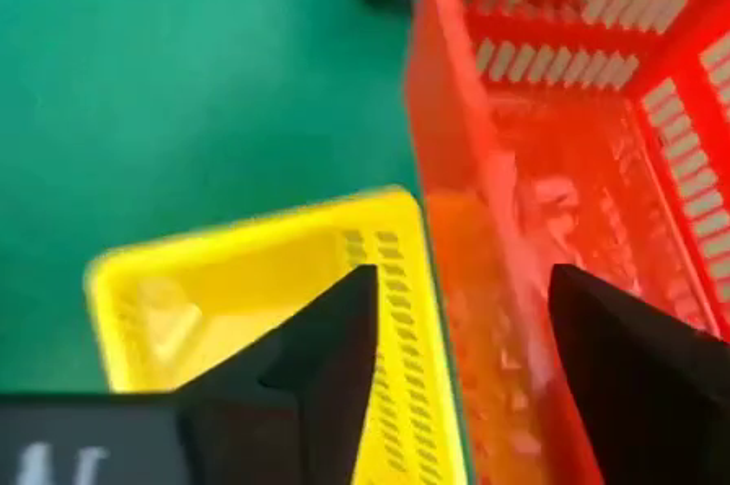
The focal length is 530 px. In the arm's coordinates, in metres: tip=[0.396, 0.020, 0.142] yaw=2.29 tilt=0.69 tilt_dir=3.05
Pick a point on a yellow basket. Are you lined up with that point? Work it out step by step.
Yellow basket: pixel (184, 298)
Where the gripper would land if lowered straight down: (273, 263)
Error right in the picture ≈ -0.035 m
Error up in the picture ≈ -0.013 m
Picture right, in the arm's axes = (cos(yaw), sin(yaw)) = (cos(2.29), sin(2.29)) = (-0.659, 0.752)
Picture up, in the arm's axes = (-sin(yaw), cos(yaw)) = (-0.752, -0.659)
Move = error right × picture right + error up × picture up = -0.035 × (-0.659, 0.752) + (-0.013) × (-0.752, -0.659) = (0.033, -0.018) m
Goal = tip + move = (0.396, 0.020) + (0.033, -0.018) = (0.429, 0.002) m
Distance to move = √(0.033² + (-0.018)²) = 0.038 m
Lined up (within 0.02 m)? 0.038 ≥ 0.02, so no
